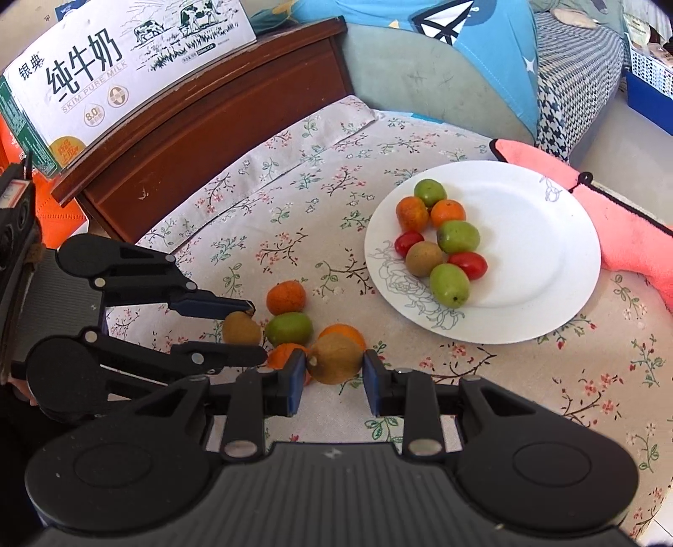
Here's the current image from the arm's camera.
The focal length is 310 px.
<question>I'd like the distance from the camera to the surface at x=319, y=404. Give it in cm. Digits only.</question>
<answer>20.4</answer>
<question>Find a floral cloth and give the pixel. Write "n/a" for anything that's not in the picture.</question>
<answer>x=294, y=189</answer>
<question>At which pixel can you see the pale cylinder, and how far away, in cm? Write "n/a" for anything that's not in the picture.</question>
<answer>n/a</answer>
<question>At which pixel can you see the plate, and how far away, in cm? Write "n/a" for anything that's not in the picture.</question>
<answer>x=547, y=252, 20.9 centimeters</answer>
